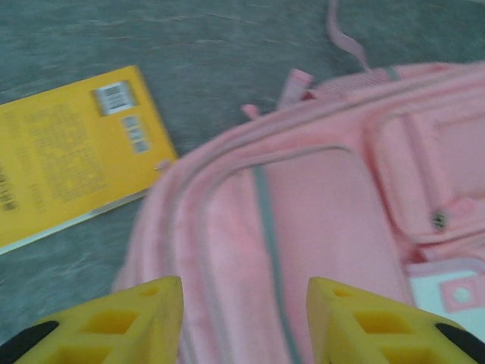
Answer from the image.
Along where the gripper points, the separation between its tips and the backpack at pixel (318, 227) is 12.9 centimetres.
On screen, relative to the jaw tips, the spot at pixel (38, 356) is lower.
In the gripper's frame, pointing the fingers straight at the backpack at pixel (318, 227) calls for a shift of 5.8 centimetres to the right and 6.7 centimetres down.
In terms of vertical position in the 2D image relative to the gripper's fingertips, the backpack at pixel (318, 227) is further up.
